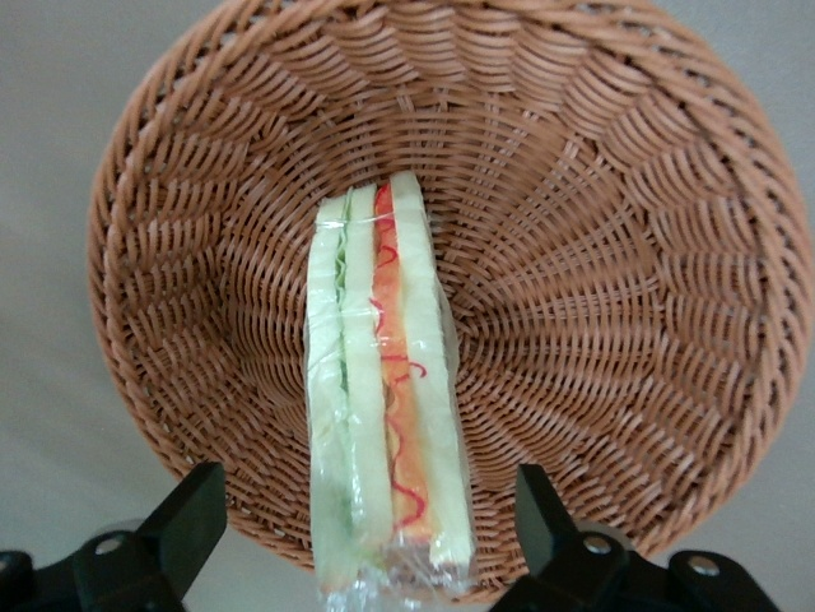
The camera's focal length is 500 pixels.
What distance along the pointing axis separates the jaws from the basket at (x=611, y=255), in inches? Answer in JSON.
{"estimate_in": 2.6}
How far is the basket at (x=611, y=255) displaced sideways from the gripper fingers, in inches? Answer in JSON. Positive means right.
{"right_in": 4.0}
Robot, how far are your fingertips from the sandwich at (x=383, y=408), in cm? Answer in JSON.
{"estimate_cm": 2.1}
